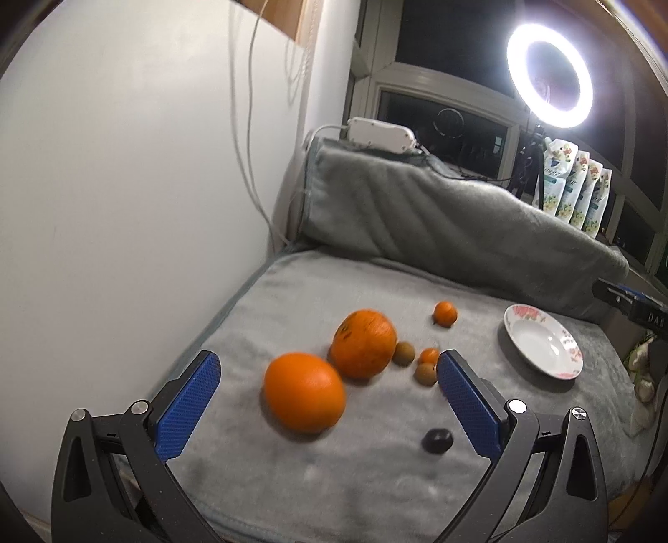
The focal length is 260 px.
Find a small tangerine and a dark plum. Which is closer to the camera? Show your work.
Small tangerine: pixel (446, 313), depth ≈ 33.9 cm
Dark plum: pixel (436, 439), depth ≈ 17.8 cm
Depths: 17.8 < 33.9
Answer: dark plum
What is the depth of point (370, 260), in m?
0.482
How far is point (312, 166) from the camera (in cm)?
42.3
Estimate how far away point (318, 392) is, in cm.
18.1
